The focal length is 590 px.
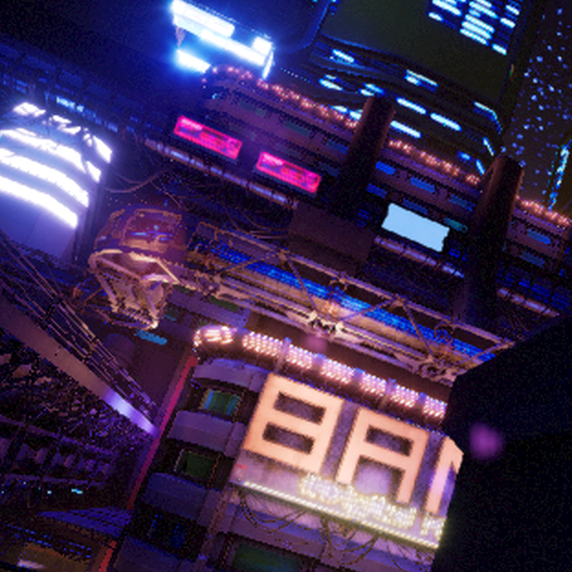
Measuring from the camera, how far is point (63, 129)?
62350 mm

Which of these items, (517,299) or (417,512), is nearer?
(417,512)

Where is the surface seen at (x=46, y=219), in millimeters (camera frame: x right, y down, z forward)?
(-20842, -5346, 59212)

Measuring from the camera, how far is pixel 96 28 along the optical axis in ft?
297

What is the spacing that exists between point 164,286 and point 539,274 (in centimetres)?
4055

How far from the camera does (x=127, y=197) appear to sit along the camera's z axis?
223 feet

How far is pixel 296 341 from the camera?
30.5m

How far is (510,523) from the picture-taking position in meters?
5.02

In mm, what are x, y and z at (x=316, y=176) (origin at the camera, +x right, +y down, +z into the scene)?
(3312, -10021, 58914)

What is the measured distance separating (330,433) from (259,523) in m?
4.95

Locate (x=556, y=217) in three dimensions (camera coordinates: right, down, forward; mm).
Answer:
(31698, -8061, 66556)

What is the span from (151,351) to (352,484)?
3283 cm

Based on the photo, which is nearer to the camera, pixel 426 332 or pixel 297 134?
pixel 426 332

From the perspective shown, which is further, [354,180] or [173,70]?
[173,70]

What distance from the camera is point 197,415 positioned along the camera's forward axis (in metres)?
26.5

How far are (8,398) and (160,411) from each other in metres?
21.9

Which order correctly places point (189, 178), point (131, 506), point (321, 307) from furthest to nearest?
point (189, 178) > point (131, 506) > point (321, 307)

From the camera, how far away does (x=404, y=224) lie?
5832 centimetres

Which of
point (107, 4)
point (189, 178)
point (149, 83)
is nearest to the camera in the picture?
point (189, 178)

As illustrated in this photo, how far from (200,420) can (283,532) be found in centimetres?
609

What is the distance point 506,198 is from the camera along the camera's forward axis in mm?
59938

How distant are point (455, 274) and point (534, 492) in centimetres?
5607

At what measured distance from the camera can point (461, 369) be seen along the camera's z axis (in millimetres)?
23135
